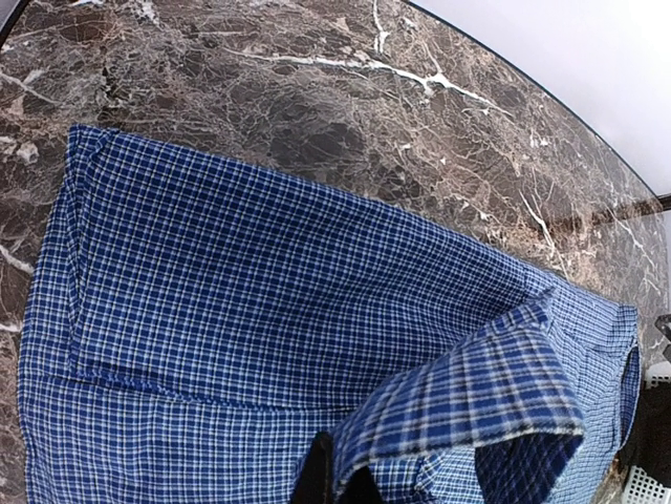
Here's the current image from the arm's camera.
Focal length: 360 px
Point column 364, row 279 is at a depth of 221mm.
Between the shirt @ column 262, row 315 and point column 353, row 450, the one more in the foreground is point column 353, row 450.
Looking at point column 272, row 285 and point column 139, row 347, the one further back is point column 272, row 285.
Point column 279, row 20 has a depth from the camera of 235mm.
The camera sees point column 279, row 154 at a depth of 222mm.
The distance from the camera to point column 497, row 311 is 273mm.
